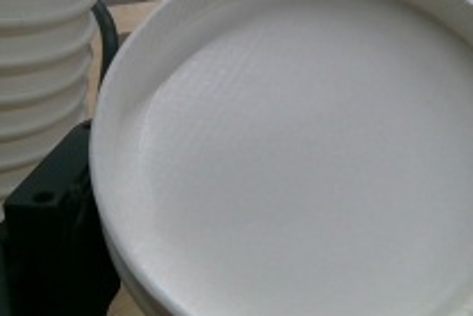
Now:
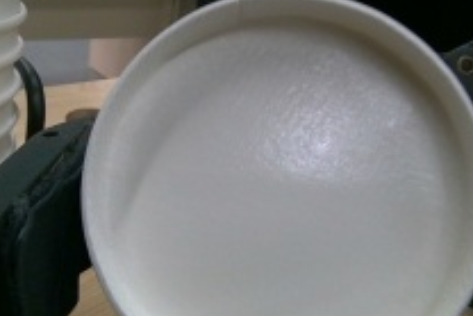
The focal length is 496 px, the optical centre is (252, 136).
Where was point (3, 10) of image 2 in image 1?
out of view
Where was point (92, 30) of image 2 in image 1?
out of view
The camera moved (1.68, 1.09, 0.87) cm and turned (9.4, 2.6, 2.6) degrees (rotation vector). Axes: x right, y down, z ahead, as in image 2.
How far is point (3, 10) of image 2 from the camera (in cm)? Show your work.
Same point in image 1: out of view, so can't triangulate
Estimated depth ≈ 16.3 cm
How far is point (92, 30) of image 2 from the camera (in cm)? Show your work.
Same point in image 1: out of view, so can't triangulate
Estimated depth ≈ 177.6 cm
